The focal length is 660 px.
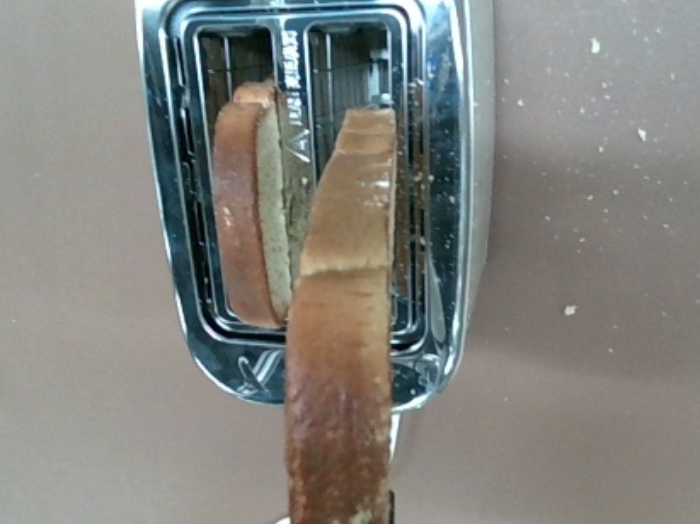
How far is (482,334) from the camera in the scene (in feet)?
1.651

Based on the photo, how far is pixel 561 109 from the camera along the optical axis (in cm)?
43.7

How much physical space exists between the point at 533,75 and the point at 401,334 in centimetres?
21.8

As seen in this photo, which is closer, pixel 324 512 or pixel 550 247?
pixel 324 512

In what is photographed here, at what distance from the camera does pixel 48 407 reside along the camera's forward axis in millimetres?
644

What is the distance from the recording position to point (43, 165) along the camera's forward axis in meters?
0.556

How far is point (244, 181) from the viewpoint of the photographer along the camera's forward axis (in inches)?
10.41

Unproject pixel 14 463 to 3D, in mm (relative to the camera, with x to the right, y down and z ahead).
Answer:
(-341, 206, 683)

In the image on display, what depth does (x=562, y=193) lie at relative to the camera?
0.454 meters

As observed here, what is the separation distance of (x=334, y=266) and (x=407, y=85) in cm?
17.6

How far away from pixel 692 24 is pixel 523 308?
220mm

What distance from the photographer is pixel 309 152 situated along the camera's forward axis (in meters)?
0.302

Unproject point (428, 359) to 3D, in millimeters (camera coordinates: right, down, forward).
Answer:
(39, 48, 323)

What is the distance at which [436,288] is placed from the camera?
1.013 ft

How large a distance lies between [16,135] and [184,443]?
0.302 meters

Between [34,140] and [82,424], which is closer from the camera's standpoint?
[34,140]

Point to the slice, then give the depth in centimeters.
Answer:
(343,371), 11.4 centimeters

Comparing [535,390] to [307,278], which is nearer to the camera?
[307,278]
